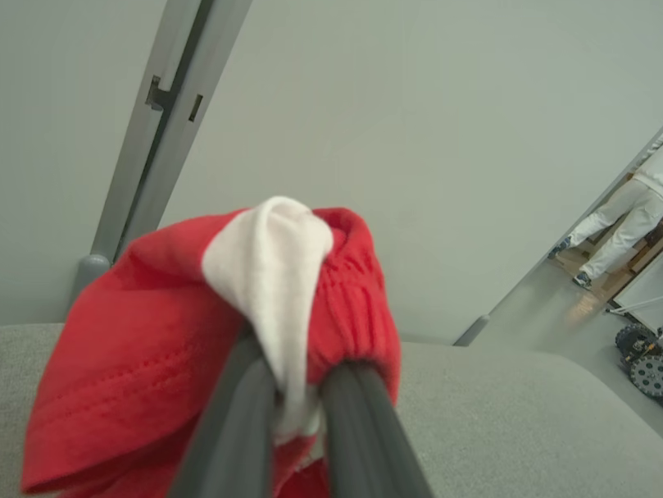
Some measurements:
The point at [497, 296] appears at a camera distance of 111.6 cm.
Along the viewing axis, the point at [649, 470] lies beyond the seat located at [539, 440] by 9.2 cm.
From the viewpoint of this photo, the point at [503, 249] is 97.8 cm away.
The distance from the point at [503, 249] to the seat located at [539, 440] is 55.1 cm.
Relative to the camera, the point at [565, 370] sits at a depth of 73.9 cm.
